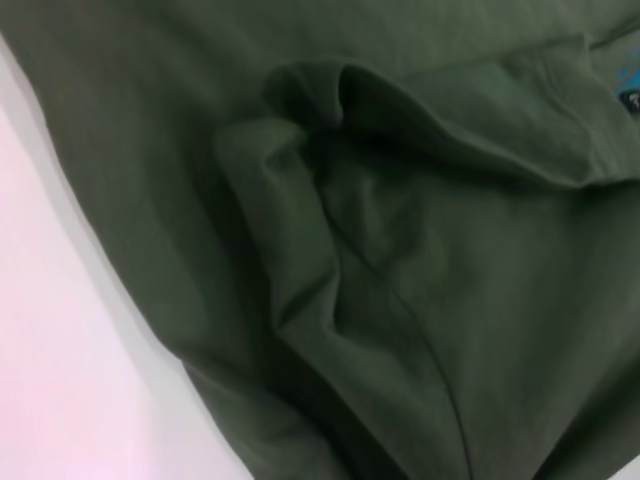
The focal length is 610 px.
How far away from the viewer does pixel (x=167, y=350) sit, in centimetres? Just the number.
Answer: 21.0
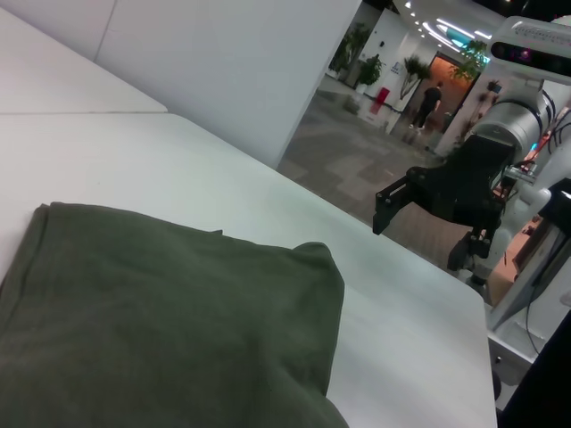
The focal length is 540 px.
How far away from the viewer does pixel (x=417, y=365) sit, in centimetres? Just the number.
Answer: 52.0
